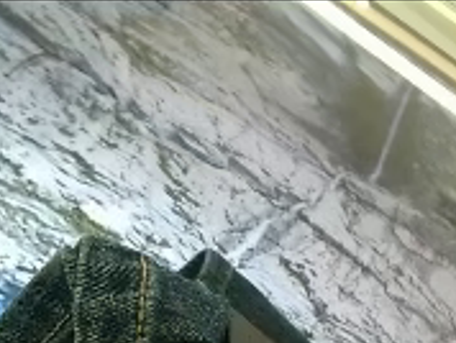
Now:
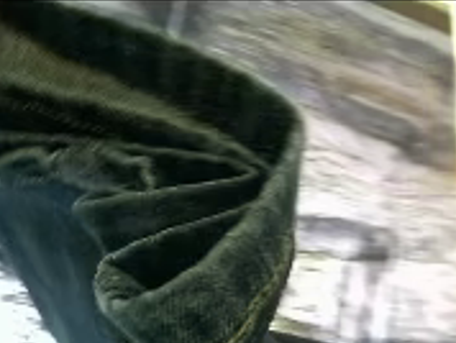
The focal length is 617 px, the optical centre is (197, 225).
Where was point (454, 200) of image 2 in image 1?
out of view
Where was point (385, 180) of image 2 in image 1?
out of view
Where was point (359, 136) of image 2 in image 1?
out of view
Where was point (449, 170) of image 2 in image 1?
out of view
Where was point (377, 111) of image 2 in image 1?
out of view
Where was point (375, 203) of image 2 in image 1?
out of view
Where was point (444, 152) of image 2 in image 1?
out of view
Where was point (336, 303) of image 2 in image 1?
out of view
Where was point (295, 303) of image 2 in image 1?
out of view
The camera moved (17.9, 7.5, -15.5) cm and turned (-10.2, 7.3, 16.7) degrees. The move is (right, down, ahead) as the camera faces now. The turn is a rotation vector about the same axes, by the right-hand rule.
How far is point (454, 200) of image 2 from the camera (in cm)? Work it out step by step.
In image 1: out of view, so can't triangulate
Estimated depth ≈ 65.8 cm
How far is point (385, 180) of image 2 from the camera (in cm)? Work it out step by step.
In image 1: out of view, so can't triangulate
Estimated depth ≈ 64.2 cm
